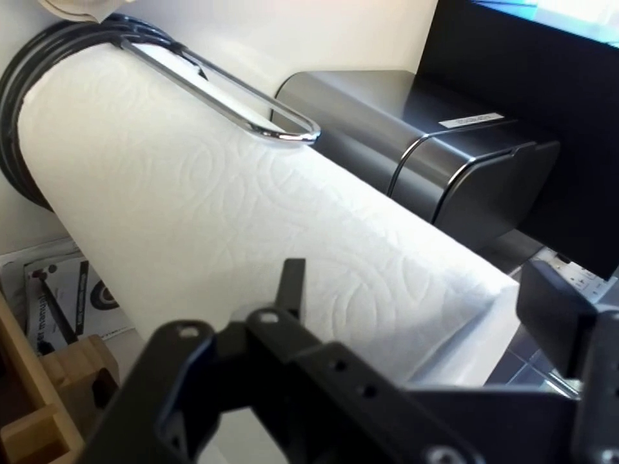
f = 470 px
[request] I'd like the distance from the camera to the spot at pixel column 245, row 244.
[reply] The spot at pixel column 245, row 244 sits about 18.8 cm away.
[request] Looking at this photo, what's the depth of the spot at pixel column 122, row 290?
[reply] Its depth is about 22.9 cm.
[request] For this photo, is the spot at pixel column 606, row 169 or the spot at pixel column 165, row 377 closer to the camera?
[reply] It looks like the spot at pixel column 165, row 377 is nearer.
[request] Is the spot at pixel column 144, row 379 more than 20 cm from where the picture was taken? Return a boolean.
[reply] False
